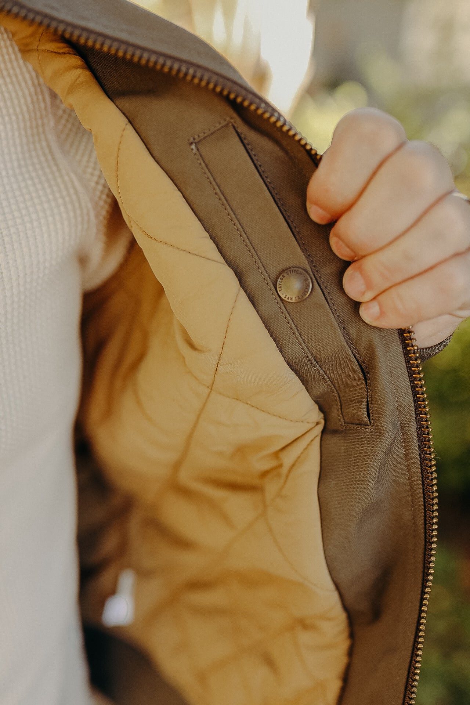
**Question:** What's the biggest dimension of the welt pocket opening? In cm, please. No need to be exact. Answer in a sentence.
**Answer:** The estimated length of the welt pocket opening is 13 cm.

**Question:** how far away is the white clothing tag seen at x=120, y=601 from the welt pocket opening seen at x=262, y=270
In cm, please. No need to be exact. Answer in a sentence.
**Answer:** Measured in 3D, the distance from the welt pocket opening seen at x=262, y=270 to the white clothing tag seen at x=120, y=601 is 25 cm.

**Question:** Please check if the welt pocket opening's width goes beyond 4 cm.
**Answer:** No

